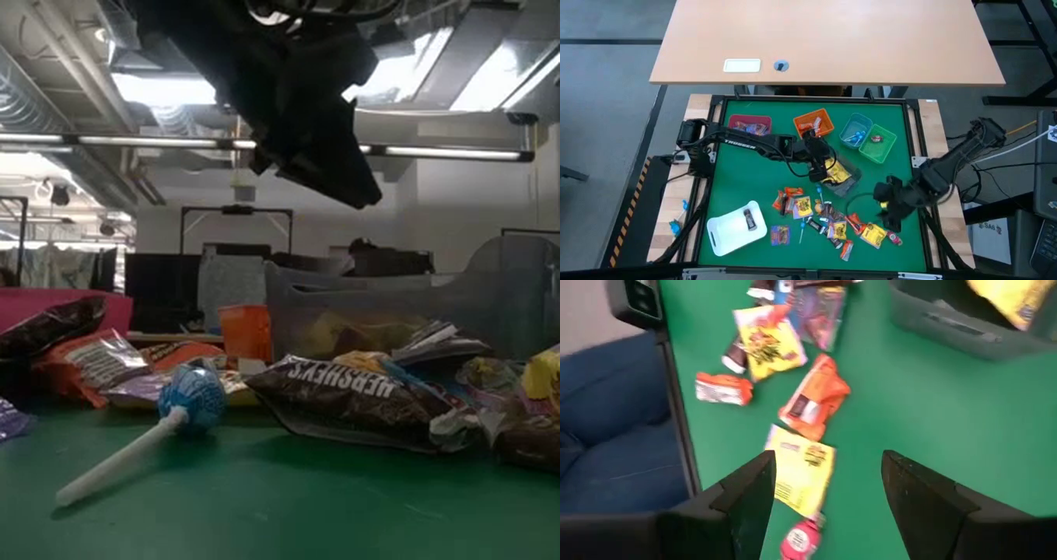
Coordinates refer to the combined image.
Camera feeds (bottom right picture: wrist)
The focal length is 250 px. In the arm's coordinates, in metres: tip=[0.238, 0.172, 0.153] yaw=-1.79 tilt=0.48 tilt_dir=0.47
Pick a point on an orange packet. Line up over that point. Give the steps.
Orange packet: at (812, 399)
Where the gripper would land: (866, 438)
Gap right in the image ~ -0.051 m
Gap up in the image ~ 0.038 m
Image right, in the arm's axes = (cos(yaw), sin(yaw)) = (cos(-1.79), sin(-1.79)) = (-0.217, -0.976)
Image up, in the arm's axes = (-sin(yaw), cos(yaw)) = (0.976, -0.217)
Move = gap right * image right + gap up * image up = -0.051 * (-0.217, -0.976) + 0.038 * (0.976, -0.217) = (0.048, 0.042) m
New position = tip + move = (0.238, 0.172) + (0.048, 0.042) = (0.286, 0.214) m
Distance to move = sqrt(0.048**2 + 0.042**2) = 0.064 m
Lined up before the move (within 0.02 m)? 0.064 >= 0.02, so no
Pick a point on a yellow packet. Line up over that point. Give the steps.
Yellow packet: at (802, 466)
Where the gripper would land: (866, 438)
Gap right in the image ~ -0.065 m
Gap up in the image ~ -0.032 m
Image right, in the arm's axes = (cos(yaw), sin(yaw)) = (cos(-1.79), sin(-1.79)) = (-0.217, -0.976)
Image up, in the arm's axes = (-sin(yaw), cos(yaw)) = (0.976, -0.217)
Move = gap right * image right + gap up * image up = -0.065 * (-0.217, -0.976) + (-0.032) * (0.976, -0.217) = (-0.017, 0.070) m
New position = tip + move = (0.238, 0.172) + (-0.017, 0.070) = (0.221, 0.242) m
Distance to move = sqrt((-0.017)**2 + 0.070**2) = 0.072 m
Lined up before the move (within 0.02 m)? 0.072 >= 0.02, so no
